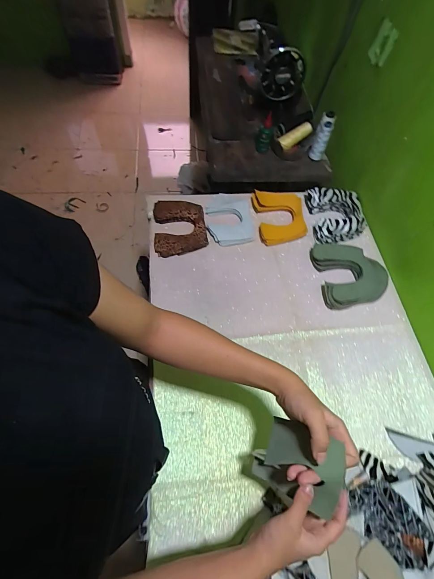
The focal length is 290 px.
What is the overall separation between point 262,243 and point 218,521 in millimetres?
598

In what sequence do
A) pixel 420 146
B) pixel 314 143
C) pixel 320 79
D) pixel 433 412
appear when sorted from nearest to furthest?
pixel 433 412 < pixel 420 146 < pixel 314 143 < pixel 320 79

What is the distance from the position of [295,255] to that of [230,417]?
0.43 m

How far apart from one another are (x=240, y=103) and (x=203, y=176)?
2.473ft

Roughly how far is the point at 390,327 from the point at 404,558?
0.42m

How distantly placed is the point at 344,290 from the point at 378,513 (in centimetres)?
41.8

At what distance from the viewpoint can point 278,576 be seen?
1.463 feet

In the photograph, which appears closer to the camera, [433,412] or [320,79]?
[433,412]

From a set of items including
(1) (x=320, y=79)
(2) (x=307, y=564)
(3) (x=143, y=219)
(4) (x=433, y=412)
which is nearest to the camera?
(2) (x=307, y=564)

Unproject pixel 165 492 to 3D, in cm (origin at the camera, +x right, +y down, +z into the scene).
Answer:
(-8.9, 35.2, 50.5)

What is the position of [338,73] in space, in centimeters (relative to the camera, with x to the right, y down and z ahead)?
(40.5, -72.1, 97.4)

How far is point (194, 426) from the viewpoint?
21.91 inches

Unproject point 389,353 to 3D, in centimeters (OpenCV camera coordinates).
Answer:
(38.5, 14.3, 65.4)

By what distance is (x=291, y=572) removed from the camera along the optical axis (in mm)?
439

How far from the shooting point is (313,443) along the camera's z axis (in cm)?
32.2

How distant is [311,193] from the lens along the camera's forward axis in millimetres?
807

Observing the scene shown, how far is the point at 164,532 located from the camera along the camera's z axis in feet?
1.57

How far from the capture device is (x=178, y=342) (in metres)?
0.40

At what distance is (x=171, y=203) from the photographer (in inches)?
31.02

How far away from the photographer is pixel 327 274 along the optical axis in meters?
0.75

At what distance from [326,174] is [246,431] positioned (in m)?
0.81

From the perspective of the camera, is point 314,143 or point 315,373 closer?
point 315,373

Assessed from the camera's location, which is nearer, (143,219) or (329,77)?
(329,77)
